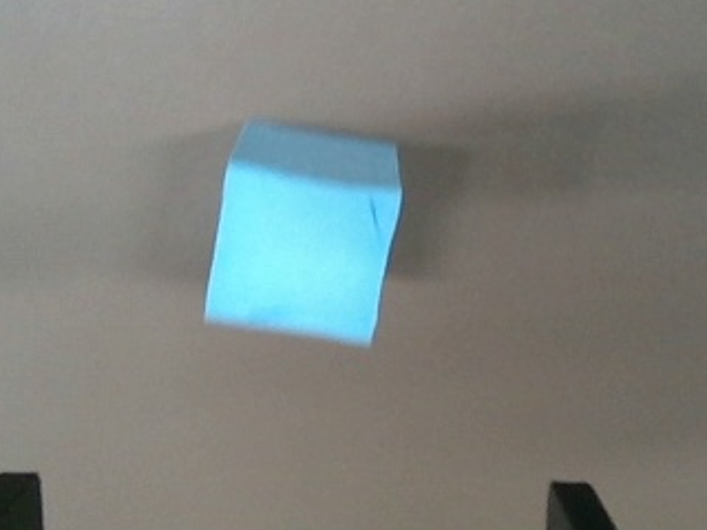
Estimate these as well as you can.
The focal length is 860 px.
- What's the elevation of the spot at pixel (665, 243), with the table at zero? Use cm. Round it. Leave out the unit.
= 0
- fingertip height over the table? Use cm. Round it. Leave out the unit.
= 20
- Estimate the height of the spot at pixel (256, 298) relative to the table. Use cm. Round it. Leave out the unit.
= 5
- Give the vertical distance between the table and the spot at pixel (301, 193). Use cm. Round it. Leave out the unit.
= 5
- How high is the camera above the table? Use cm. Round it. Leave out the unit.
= 33
